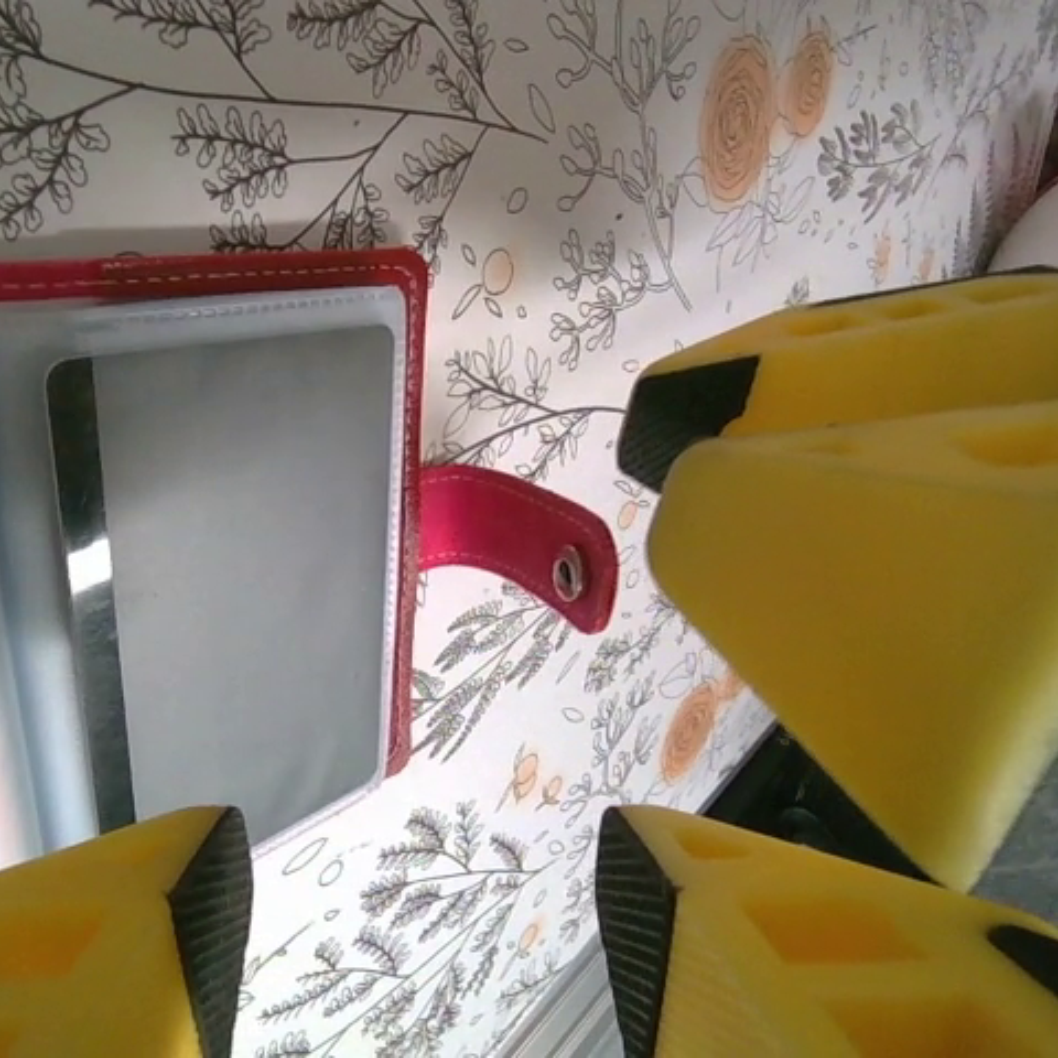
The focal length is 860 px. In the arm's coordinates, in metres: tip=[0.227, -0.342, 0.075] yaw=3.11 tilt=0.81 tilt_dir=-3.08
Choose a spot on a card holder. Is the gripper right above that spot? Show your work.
Card holder: pixel (84, 512)
Spot straight below the gripper: (176, 681)
Offset right in the image ≈ -0.009 m
Offset up in the image ≈ 0.030 m
Image right, in the arm's axes = (cos(yaw), sin(yaw)) = (cos(3.11), sin(3.11)) = (-1.000, 0.032)
Image up, in the arm's axes = (-sin(yaw), cos(yaw)) = (-0.032, -1.000)
Move = offset right × image right + offset up × image up = -0.009 × (-1.000, 0.032) + 0.030 × (-0.032, -1.000) = (0.008, -0.030) m
Goal = tip + move = (0.227, -0.342) + (0.008, -0.030) = (0.235, -0.372) m
Length of the move = √(0.008² + (-0.030)²) = 0.031 m
Lined up (within 0.02 m)? 0.031 ≥ 0.02, so no
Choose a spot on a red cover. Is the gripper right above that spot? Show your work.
Red cover: pixel (468, 516)
Spot straight below the gripper: (176, 681)
Offset right in the image ≈ 0.062 m
Offset up in the image ≈ 0.009 m
Image right, in the arm's axes = (cos(yaw), sin(yaw)) = (cos(3.11), sin(3.11)) = (-1.000, 0.032)
Image up, in the arm's axes = (-sin(yaw), cos(yaw)) = (-0.032, -1.000)
Move = offset right × image right + offset up × image up = 0.062 × (-1.000, 0.032) + 0.009 × (-0.032, -1.000) = (-0.062, -0.007) m
Goal = tip + move = (0.227, -0.342) + (-0.062, -0.007) = (0.165, -0.349) m
Length of the move = √((-0.062)² + (-0.007)²) = 0.062 m
Lined up (within 0.02 m)? 0.062 ≥ 0.02, so no
